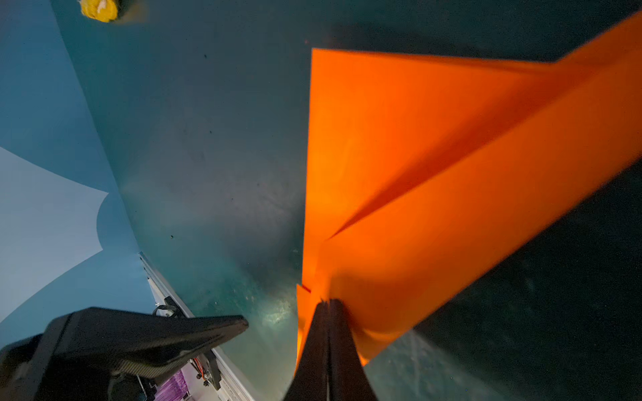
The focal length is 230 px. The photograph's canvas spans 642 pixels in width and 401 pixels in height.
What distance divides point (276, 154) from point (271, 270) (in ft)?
0.25

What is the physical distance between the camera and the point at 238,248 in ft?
0.56

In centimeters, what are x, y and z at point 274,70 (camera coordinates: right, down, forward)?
(-2.0, -4.7, 9.6)

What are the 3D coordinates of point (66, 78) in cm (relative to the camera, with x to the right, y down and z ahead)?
(-49.4, -19.6, 43.3)

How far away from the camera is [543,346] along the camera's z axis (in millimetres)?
61

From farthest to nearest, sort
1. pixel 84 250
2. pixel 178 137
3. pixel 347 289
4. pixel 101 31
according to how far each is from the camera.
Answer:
1. pixel 84 250
2. pixel 101 31
3. pixel 178 137
4. pixel 347 289

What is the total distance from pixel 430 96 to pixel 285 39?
61mm

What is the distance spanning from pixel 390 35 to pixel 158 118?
22.0 centimetres

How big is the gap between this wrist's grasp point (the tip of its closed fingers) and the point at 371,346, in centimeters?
2.5

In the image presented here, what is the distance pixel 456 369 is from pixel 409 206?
0.06m

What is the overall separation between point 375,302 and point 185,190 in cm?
20.0

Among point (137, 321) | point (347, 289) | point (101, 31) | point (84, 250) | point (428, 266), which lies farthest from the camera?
point (84, 250)

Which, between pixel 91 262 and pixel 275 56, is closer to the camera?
pixel 275 56

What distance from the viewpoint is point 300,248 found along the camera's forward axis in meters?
0.12

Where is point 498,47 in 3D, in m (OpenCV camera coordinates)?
(0.040, -0.029, 0.051)

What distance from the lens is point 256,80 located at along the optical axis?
0.10 metres

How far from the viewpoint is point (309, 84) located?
3.38 inches

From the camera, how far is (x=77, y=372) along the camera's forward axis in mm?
125

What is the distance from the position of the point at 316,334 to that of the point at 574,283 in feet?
0.23

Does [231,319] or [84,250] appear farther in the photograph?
[84,250]

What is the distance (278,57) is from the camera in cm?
9.2

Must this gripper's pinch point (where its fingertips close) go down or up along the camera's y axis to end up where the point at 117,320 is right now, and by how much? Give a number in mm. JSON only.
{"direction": "down", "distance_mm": 19}

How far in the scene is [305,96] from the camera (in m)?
0.09

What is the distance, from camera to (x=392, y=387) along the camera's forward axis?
0.10 meters

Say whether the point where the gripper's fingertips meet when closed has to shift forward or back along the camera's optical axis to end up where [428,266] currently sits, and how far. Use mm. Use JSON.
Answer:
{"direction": "back", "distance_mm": 24}

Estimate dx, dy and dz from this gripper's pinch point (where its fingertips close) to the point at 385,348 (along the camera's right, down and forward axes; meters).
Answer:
(0.029, 0.016, 0.005)
